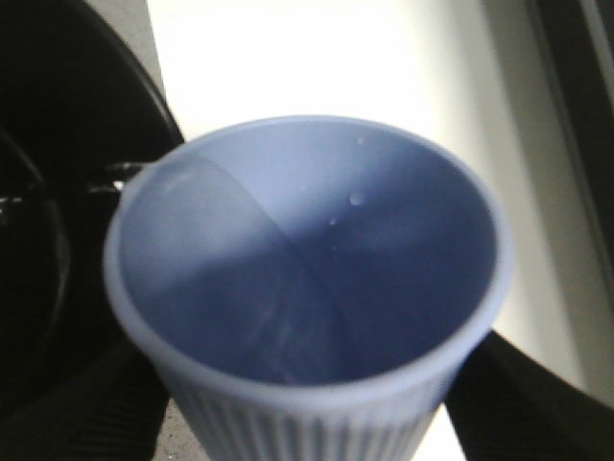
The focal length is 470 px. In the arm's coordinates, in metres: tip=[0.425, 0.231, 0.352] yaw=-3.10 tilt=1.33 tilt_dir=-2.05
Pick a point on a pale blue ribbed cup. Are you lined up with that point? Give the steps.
Pale blue ribbed cup: at (308, 271)
Where the gripper would land if it went straight down: (223, 368)
Offset right in the picture: about 0.011 m
Offset up in the picture: about 0.030 m
Picture right, in the arm's axes = (cos(yaw), sin(yaw)) = (cos(-3.10), sin(-3.10)) = (-0.999, -0.042)
Picture up, in the arm's axes = (-sin(yaw), cos(yaw)) = (0.042, -0.999)
Move = offset right * picture right + offset up * picture up = 0.011 * (-0.999, -0.042) + 0.030 * (0.042, -0.999) = (-0.010, -0.030) m
Goal = tip + move = (0.425, 0.231) + (-0.010, -0.030) = (0.415, 0.201) m
Distance to move = sqrt((-0.010)^2 + (-0.030)^2) = 0.032 m
Lined up (within 0.02 m)? 0.032 >= 0.02, so no
